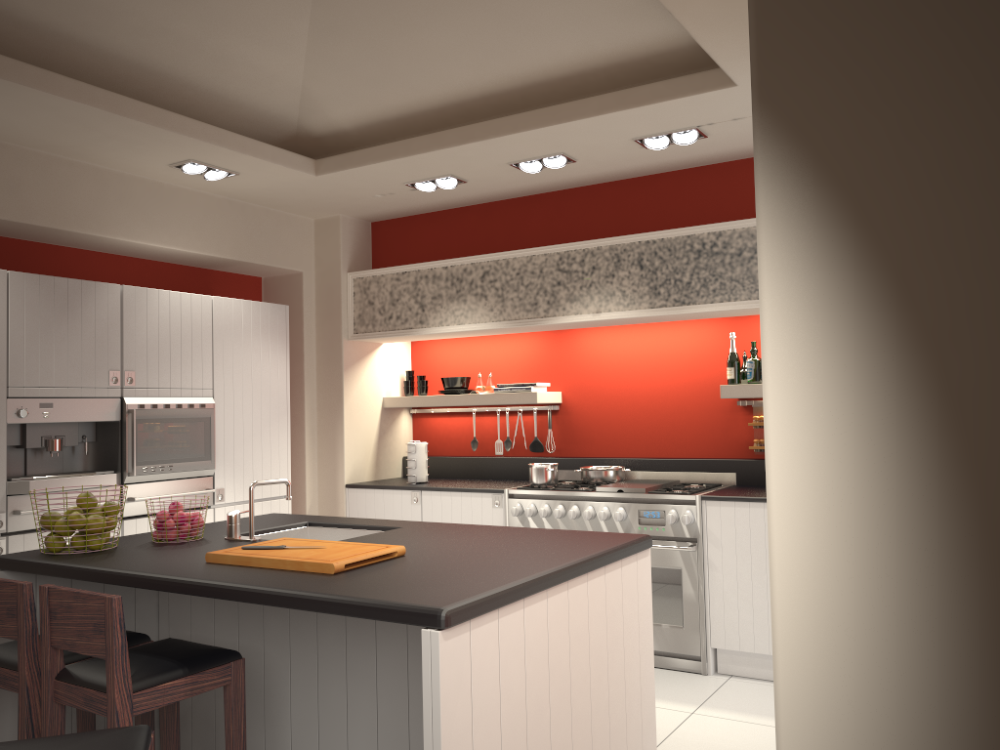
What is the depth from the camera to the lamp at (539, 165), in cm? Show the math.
Edges: (519, 169), (574, 159)
True size across the view ≈ 33.2 cm
Apparent size = √((574 − 519)² + (169 − 159)²) = 56 px
Focal length ≈ 870 px
Depth = focal length × true size ÷ apparent size = 870 × 33.2 ÷ 56 = 515.8 cm
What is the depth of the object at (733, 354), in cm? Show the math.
Edges: (733, 331), (733, 384)
True size across the view ≈ 32.8 cm
Apparent size = 384 − 331 = 53 px
Depth = focal length × true size ÷ apparent size = 870 × 32.8 ÷ 53 = 538.4 cm
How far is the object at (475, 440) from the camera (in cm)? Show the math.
Edges: (497, 409), (497, 455)
True size across the view ≈ 35.5 cm
Apparent size = 455 − 409 = 46 px
Depth = focal length × true size ÷ apparent size = 870 × 35.5 ÷ 46 = 671.4 cm
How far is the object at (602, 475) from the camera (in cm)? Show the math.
Edges: (580, 470), (630, 470)
True size across the view ≈ 34.0 cm
Apparent size = 630 − 580 = 50 px
Depth = focal length × true size ÷ apparent size = 870 × 34.0 ÷ 50 = 591.6 cm
